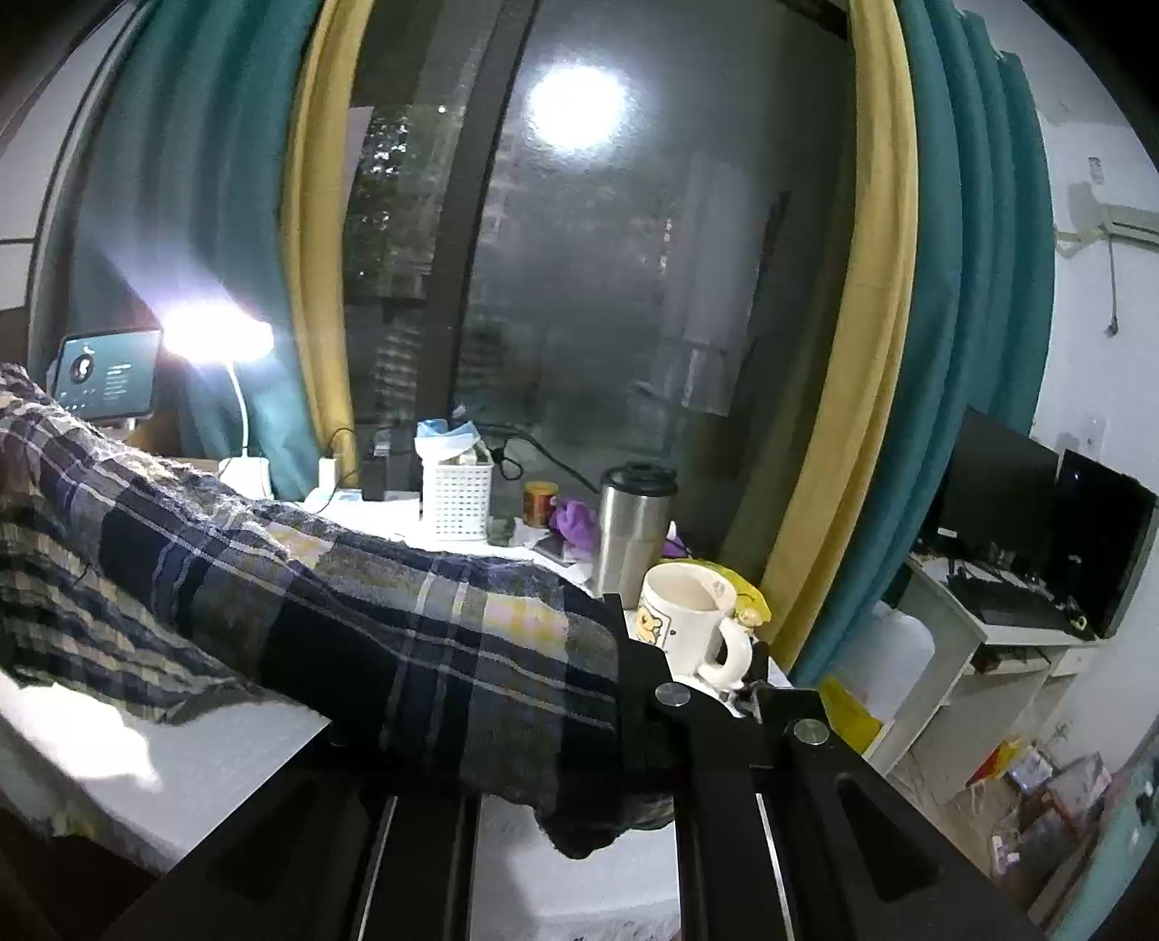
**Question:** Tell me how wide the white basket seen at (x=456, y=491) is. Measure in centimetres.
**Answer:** Looks like 9.5 cm.

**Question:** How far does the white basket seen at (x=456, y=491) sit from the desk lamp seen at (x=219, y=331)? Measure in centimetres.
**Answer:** Just about 40.7 cm.

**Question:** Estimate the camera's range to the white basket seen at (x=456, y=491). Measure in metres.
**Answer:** The white basket seen at (x=456, y=491) sits about 0.610 m away.

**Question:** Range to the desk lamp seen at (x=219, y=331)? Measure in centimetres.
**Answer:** 40.6 cm, roughly.

